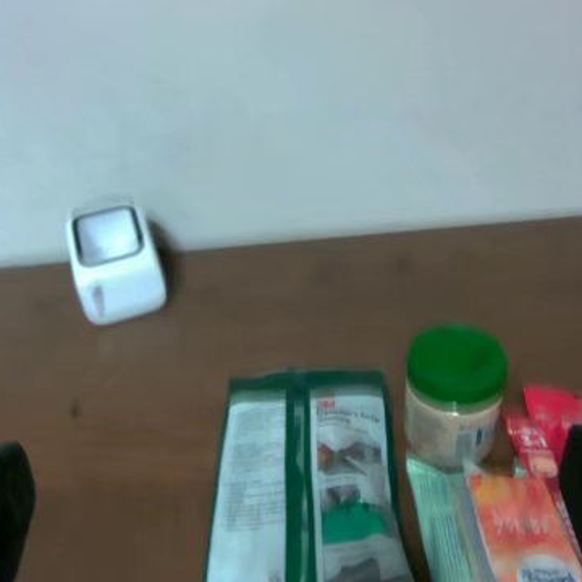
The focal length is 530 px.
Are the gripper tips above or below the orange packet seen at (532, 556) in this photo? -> above
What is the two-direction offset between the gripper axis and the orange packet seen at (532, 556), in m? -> right: 0.132 / down: 0.176
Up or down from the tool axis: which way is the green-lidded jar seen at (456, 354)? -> down
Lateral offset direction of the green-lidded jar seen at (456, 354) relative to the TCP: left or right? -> right
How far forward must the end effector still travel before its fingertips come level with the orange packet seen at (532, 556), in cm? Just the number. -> 12.4
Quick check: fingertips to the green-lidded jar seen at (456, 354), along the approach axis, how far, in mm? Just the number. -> 239
